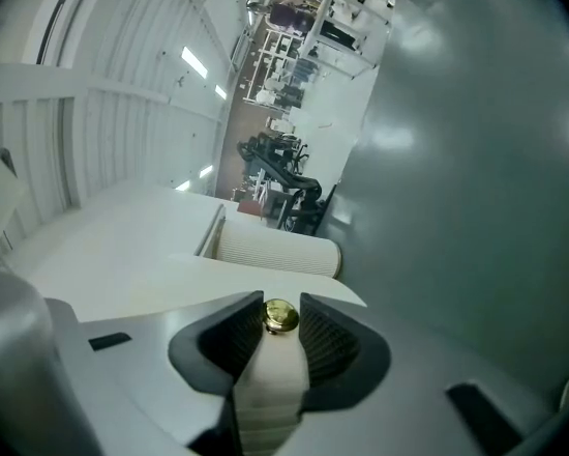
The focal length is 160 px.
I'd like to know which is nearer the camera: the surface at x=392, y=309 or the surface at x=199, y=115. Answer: From the camera's viewpoint, the closer of the surface at x=392, y=309 and the surface at x=199, y=115 is the surface at x=392, y=309.
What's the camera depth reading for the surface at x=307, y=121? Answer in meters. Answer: In camera coordinates, the surface at x=307, y=121 has a depth of 3.17 meters.
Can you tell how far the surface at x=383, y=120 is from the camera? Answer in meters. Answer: The surface at x=383, y=120 has a depth from the camera of 0.70 meters.
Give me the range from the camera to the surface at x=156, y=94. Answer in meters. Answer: The depth of the surface at x=156, y=94 is 1.47 meters.
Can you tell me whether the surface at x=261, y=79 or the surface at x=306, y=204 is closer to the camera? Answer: Of the surface at x=261, y=79 and the surface at x=306, y=204, the camera is closer to the surface at x=306, y=204.
